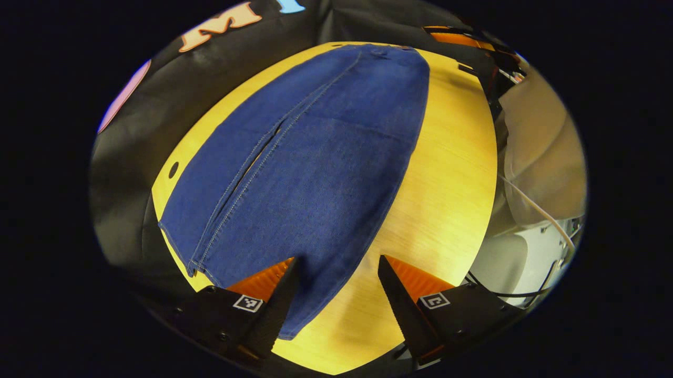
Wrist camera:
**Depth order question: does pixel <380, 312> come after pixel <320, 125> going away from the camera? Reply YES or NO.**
NO.

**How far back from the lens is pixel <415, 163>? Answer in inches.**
7.3

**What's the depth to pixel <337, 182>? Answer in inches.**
7.2

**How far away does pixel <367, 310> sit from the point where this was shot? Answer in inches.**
5.3

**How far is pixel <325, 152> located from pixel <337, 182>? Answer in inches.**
1.9

